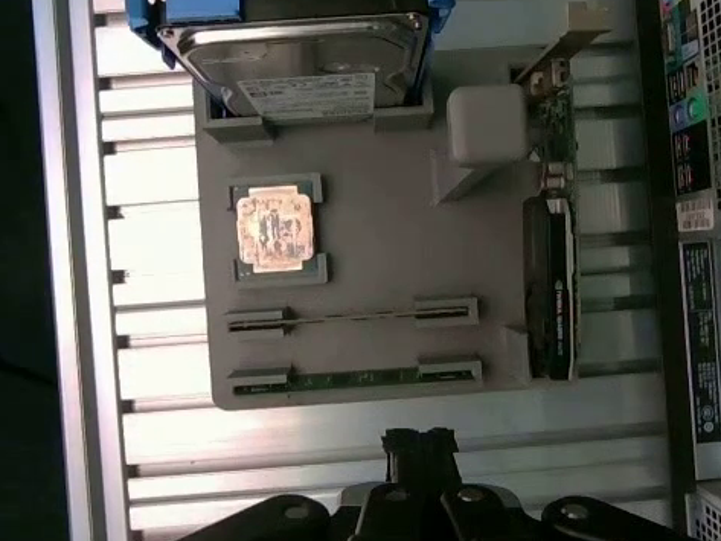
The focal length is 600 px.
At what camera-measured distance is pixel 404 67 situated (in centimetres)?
26.2

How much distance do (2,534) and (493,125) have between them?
137.3 cm

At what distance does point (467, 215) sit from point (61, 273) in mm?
250

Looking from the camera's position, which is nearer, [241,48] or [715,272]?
[241,48]

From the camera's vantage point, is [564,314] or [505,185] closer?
[564,314]

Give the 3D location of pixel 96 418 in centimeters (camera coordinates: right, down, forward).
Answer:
(-16.2, 9.1, 37.8)

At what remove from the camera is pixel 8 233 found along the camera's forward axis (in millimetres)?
1184

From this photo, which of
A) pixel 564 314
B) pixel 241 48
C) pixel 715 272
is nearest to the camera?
pixel 241 48

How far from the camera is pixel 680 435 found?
35.0 centimetres

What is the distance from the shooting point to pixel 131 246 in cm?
37.2

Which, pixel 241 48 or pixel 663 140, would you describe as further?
pixel 663 140

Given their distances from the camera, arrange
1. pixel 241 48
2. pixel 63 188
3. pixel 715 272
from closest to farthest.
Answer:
pixel 241 48, pixel 715 272, pixel 63 188

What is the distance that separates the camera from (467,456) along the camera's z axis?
0.366m

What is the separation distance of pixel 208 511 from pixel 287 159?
0.721 ft

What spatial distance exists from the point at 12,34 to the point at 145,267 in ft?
3.604

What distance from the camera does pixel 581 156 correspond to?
0.364 meters

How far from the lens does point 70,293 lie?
373 mm

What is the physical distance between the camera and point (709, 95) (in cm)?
30.3

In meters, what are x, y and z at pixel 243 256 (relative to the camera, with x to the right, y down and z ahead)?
(-0.067, -0.008, 0.349)

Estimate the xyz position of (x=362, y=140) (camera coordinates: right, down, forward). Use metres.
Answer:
(0.001, -0.078, 0.359)

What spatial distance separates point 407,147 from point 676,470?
252 mm

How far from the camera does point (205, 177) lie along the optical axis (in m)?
0.364

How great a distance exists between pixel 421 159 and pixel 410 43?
127 millimetres
